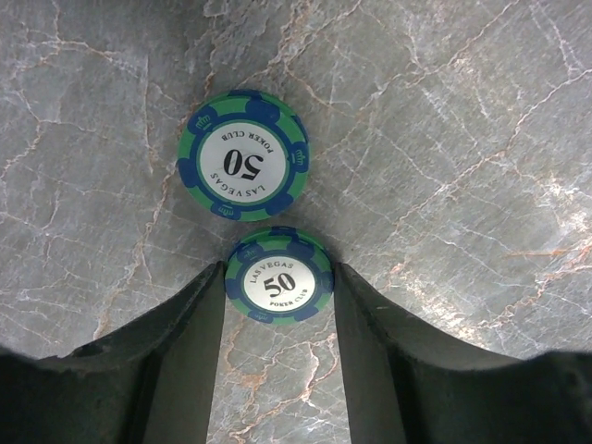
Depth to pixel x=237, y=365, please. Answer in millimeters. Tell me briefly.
179 mm.
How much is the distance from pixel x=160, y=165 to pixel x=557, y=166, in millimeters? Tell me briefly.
~128 mm
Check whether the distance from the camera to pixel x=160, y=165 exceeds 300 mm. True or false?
false
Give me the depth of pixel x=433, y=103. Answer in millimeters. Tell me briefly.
About 119 mm from the camera.
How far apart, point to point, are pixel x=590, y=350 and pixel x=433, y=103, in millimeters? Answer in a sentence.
It comes to 140 mm.
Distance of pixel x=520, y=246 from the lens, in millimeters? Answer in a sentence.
It's about 147 mm away.
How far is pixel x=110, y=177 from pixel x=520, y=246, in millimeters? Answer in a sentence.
It's about 146 mm.
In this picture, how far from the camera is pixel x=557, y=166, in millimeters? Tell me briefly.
About 131 mm from the camera.
